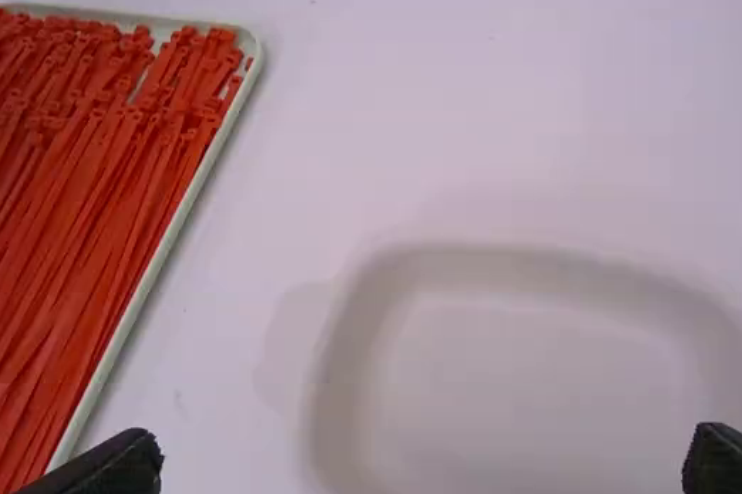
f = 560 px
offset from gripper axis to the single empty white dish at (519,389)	right 1.8 inches / down 4.0 inches
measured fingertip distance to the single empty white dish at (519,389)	7.0 inches
